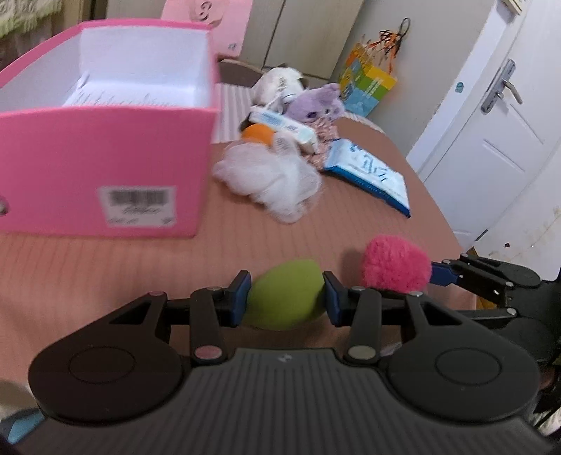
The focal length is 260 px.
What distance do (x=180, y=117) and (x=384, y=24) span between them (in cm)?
107.7

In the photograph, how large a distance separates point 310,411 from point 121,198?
0.491 ft

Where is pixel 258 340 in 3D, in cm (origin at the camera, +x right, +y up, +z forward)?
(-1.6, -8.0, 15.5)

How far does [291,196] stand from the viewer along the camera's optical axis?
225 millimetres

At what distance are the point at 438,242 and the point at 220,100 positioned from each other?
368 millimetres

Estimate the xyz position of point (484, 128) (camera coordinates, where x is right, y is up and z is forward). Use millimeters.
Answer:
(679, 296, 655)

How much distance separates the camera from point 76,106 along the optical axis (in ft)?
0.281

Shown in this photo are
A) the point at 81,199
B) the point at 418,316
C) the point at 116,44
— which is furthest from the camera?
the point at 116,44

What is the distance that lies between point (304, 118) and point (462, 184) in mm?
864

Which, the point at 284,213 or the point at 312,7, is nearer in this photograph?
the point at 284,213

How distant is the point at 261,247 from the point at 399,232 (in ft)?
0.565

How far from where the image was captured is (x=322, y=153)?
30.8cm

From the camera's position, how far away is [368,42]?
802 mm

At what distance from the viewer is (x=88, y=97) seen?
0.260 metres

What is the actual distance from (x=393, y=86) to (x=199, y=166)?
0.863m

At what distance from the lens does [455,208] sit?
974 mm

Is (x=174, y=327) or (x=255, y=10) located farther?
(x=255, y=10)

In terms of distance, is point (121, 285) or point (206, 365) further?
point (121, 285)

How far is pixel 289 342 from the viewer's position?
0.160m

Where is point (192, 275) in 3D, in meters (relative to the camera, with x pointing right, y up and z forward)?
(-0.063, -0.041, 0.172)

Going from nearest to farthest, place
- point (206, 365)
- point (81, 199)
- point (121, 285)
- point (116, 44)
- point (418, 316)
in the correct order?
point (206, 365), point (418, 316), point (81, 199), point (121, 285), point (116, 44)

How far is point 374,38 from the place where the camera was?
0.840 meters

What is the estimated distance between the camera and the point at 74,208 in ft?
0.426
